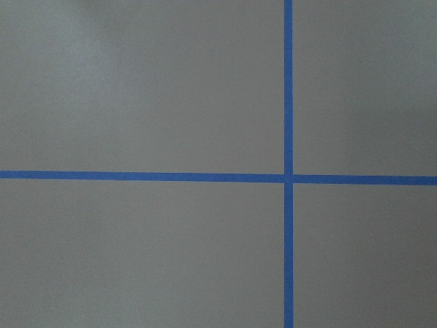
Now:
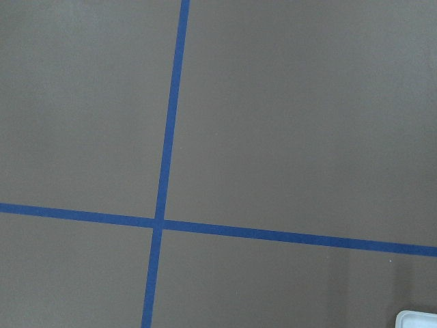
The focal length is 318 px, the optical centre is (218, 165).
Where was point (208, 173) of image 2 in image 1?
[329, 129]
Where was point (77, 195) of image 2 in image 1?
[208, 159]
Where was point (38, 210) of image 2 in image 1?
[174, 176]
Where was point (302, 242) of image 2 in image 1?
[427, 184]
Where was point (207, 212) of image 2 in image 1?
[332, 164]
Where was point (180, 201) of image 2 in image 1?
[305, 157]
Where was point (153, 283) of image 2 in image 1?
[288, 233]
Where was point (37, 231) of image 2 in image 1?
[176, 195]
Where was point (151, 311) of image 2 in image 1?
[290, 259]
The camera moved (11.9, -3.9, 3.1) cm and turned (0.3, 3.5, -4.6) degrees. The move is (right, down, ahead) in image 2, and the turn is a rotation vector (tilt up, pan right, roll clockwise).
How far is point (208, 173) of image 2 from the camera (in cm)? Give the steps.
Same point in image 1: (329, 129)
Lens distortion: small
Without the rotation = (329, 129) rotated by (-0.3, -3.5, 4.6) degrees = (310, 139)
Disparity in x = 310 - 208 = 102 px
Pixels from centre = 310 - 218 = 92 px
Depth = (focal length · move right - pixels from centre · move ahead) / disparity = (318 · 11.9 - 92 · 3.1) / 102 = (3784.2 - 285.2) / 102 = 3499 / 102 = 34.3 cm
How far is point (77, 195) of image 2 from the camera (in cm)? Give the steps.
Same point in image 1: (208, 159)
Lens distortion: small
Without the rotation = (208, 159) rotated by (-0.3, -3.5, 4.6) degrees = (189, 159)
Disparity in x = 189 - 77 = 112 px
Pixels from centre = 189 - 218 = -29 px
Depth = (focal length · move right - pixels from centre · move ahead) / disparity = (318 · 11.9 - (-29) · 3.1) / 112 = (3784.2 - (-89.9)) / 112 = 3874.1 / 112 = 34.6 cm
